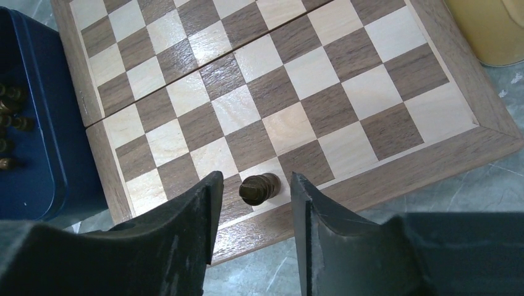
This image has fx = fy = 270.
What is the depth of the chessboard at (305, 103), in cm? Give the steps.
True size ~ 28.6 cm
Edges: (102, 180), (465, 43)
Apparent size = sqrt((465 - 102)**2 + (180 - 43)**2) = 388 px
Depth = focal length * true size / apparent size = 270 * 28.6 / 388 = 19.9 cm
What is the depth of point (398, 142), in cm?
17.5
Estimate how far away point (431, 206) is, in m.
0.189
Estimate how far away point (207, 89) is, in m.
0.208
